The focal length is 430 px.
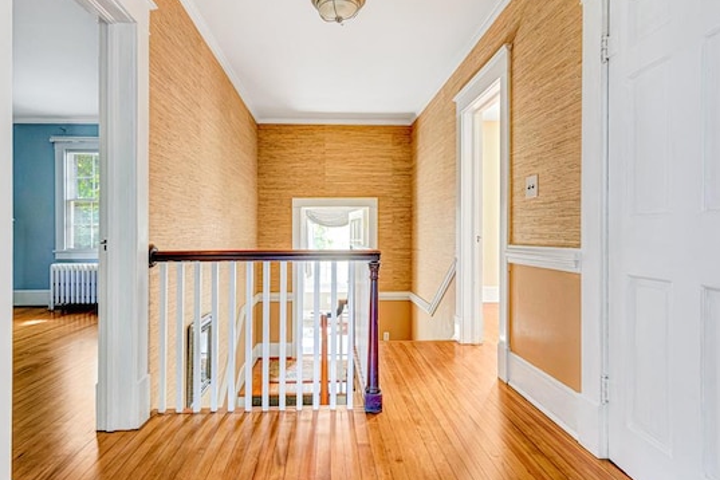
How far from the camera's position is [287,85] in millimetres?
4614

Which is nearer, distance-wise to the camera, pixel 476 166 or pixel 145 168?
pixel 145 168

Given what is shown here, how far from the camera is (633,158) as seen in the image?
1811 mm

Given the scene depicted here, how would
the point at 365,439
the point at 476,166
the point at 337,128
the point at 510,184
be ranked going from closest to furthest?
the point at 365,439 → the point at 510,184 → the point at 476,166 → the point at 337,128

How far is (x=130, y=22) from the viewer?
6.78ft

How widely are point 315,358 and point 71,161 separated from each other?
5.92m

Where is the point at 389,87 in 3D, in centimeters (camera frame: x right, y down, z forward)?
(31, -165, 474)

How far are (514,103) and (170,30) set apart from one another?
2.20 metres

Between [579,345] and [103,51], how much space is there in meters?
2.72

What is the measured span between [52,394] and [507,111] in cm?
347

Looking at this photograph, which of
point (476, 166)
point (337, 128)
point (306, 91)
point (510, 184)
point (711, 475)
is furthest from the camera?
point (337, 128)

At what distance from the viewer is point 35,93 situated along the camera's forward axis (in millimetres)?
5067

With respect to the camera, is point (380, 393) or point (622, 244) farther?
point (380, 393)

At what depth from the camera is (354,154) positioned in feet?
19.8

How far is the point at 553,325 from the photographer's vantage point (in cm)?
237

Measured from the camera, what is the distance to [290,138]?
19.6ft

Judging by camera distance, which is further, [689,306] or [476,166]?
[476,166]

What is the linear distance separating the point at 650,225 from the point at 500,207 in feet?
4.54

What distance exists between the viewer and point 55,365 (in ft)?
10.8

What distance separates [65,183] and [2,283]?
606cm

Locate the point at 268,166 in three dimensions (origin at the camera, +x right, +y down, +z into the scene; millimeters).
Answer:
(-1279, -1017, 5978)

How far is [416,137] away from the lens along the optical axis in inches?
229

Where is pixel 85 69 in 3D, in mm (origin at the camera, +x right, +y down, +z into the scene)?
(-2795, -1735, 4283)
